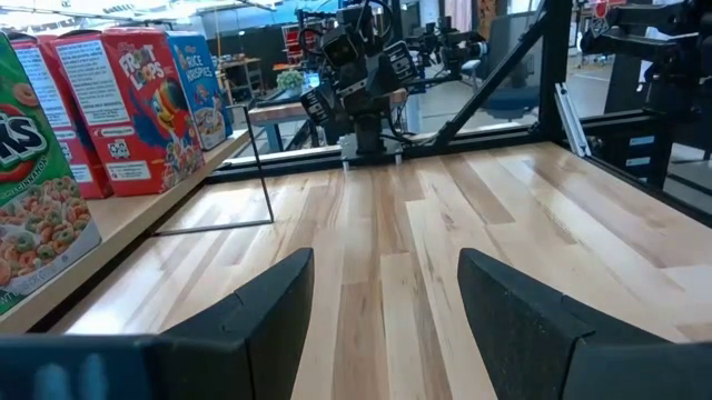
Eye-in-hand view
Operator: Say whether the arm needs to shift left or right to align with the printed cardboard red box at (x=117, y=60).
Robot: Left.
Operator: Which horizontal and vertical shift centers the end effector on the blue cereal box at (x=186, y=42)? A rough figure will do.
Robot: Left 0.20 m, up 0.09 m.
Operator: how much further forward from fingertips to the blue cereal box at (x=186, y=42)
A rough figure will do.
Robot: 0.32 m.
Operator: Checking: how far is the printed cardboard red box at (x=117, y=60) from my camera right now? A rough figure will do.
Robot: 0.25 m.
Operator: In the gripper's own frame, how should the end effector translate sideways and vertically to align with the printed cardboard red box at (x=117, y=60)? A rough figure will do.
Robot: Left 0.18 m, up 0.06 m.
